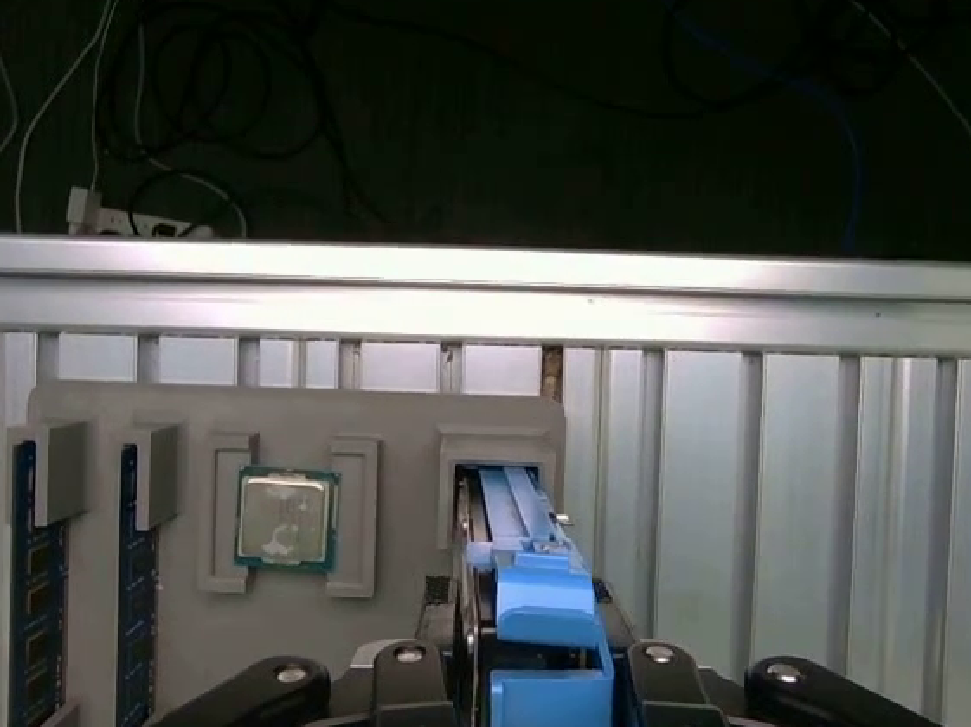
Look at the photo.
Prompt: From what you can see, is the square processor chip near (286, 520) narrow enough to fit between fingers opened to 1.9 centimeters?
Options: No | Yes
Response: No

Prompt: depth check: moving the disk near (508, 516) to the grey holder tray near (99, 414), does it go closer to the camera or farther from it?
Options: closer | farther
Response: farther

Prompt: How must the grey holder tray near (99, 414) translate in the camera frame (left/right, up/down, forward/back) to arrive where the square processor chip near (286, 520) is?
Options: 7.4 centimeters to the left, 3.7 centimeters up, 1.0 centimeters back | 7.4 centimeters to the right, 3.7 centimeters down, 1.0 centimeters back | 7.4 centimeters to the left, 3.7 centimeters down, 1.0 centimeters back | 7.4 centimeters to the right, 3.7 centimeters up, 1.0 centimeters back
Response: 7.4 centimeters to the right, 3.7 centimeters down, 1.0 centimeters back

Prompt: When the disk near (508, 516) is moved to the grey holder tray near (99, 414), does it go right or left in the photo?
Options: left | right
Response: left

